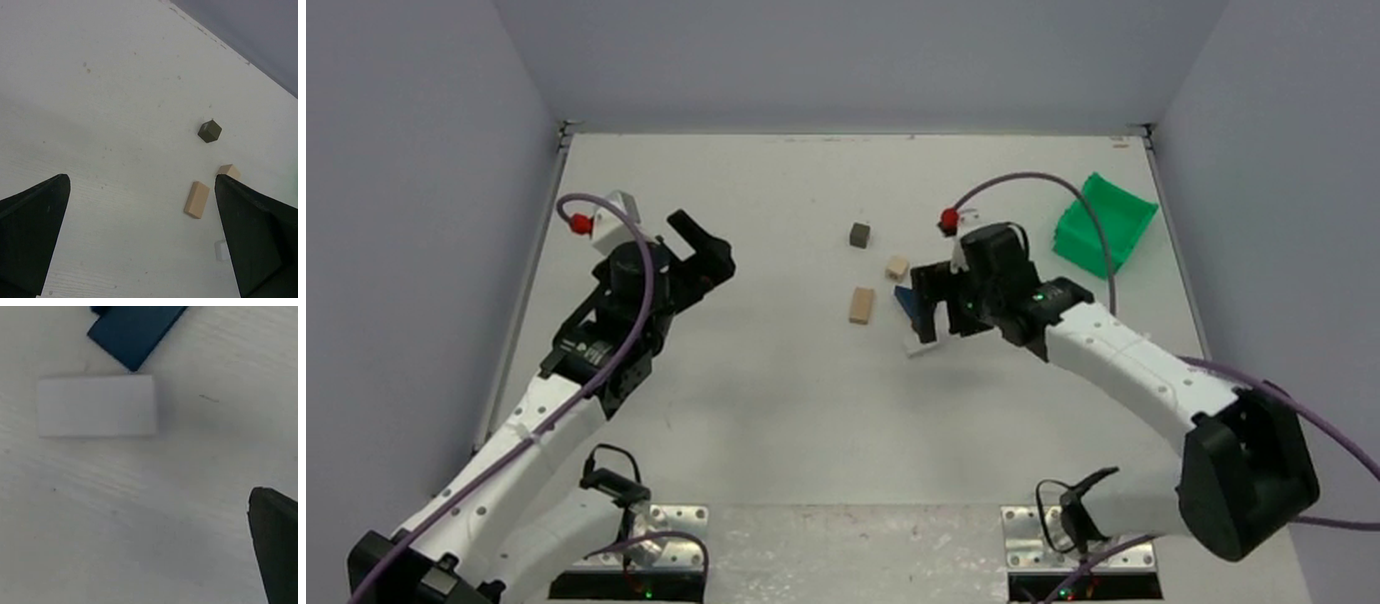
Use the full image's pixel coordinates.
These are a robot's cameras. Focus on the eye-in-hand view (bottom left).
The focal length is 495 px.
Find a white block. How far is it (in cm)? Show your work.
Location: (97, 404)
Endpoints: (36, 408), (156, 404)
Size in the image = sqrt((156 - 36)^2 + (408 - 404)^2) = 120 px
Physical size: about 6.3 cm
Distance from the camera = focal length * physical size / size in the image = 495 * 6.3 / 120 = 26.0 cm
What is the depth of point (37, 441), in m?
0.264
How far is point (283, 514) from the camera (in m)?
0.121
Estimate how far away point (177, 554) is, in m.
0.261
